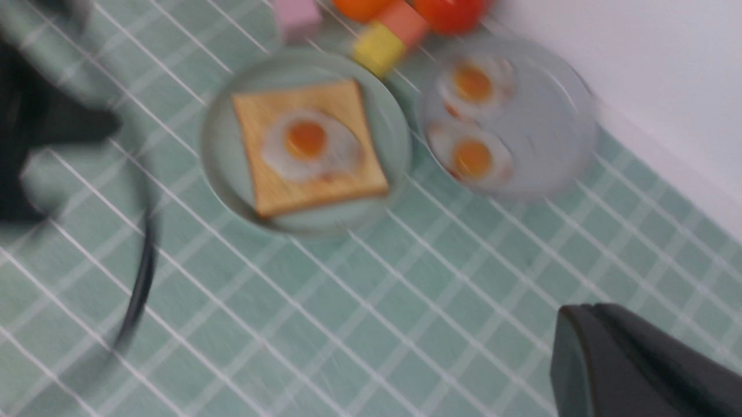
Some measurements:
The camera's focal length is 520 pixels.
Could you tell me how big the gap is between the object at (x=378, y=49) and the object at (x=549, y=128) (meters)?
0.036

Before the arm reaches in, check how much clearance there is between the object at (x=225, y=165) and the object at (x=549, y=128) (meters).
0.021

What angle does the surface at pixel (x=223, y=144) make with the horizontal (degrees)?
4

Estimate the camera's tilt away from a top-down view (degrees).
20

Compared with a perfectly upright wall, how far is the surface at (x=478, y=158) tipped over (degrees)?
86

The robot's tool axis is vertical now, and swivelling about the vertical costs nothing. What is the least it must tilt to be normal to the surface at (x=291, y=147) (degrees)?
2

